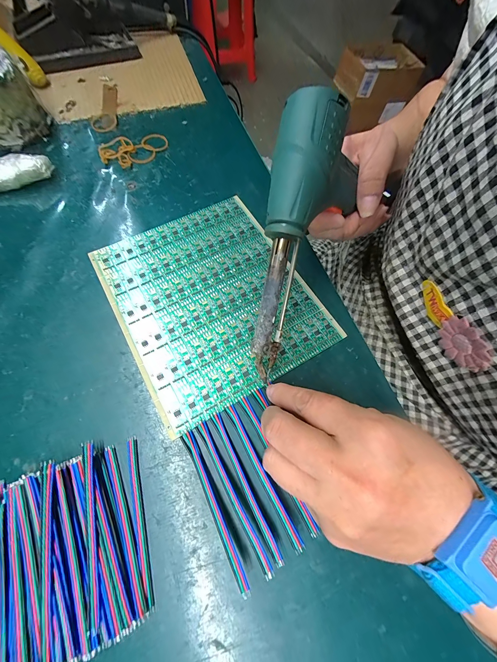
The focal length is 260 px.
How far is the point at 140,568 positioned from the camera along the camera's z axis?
0.16 meters

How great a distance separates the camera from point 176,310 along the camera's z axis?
0.23 meters

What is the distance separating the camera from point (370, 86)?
1382mm

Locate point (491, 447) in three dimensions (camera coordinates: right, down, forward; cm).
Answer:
(17.6, 8.4, 18.4)

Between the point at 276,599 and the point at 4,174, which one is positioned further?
the point at 4,174

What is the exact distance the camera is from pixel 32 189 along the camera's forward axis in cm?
27.9

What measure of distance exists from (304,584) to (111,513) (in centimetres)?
13.0

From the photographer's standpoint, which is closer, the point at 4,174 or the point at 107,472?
the point at 107,472

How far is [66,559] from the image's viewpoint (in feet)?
0.49

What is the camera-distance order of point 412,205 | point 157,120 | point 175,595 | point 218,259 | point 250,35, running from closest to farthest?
point 175,595
point 412,205
point 218,259
point 157,120
point 250,35

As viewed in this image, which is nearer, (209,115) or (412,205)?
(412,205)

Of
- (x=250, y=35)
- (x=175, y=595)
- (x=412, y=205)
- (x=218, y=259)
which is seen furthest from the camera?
(x=250, y=35)

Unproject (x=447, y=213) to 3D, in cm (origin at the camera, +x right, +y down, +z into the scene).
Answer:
(13.2, -7.8, 17.0)

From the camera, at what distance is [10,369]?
0.666 feet

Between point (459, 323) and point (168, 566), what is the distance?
0.814 ft

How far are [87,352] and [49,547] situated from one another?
127 millimetres

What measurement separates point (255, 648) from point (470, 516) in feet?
0.46

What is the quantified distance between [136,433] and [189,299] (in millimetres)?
117

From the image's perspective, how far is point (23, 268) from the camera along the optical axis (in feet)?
0.79

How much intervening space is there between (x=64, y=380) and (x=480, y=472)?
39.1 cm

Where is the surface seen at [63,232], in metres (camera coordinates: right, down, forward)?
(-0.188, -0.100, 0.259)

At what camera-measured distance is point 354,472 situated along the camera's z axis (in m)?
0.12

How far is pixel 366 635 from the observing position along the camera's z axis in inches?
5.91
